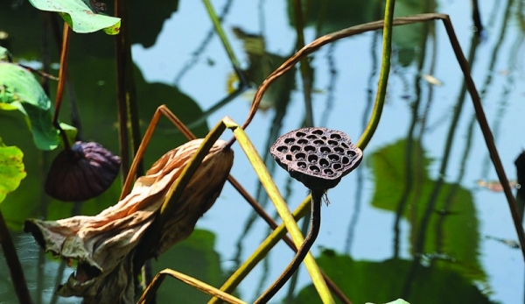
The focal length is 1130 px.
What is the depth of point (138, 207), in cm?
150.7
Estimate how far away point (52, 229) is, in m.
1.470
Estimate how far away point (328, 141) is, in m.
1.246
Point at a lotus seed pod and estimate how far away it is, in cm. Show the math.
Location: (317, 156)
Edge pixels: (269, 151), (360, 161)
Size in pixels = √((360 - 269)² + (161 - 151)²) = 92 px
Actual size ≈ 9.8 cm
Distance = focal length × actual size / size in pixels = 1130 × 9.8 / 92 = 120.4 cm
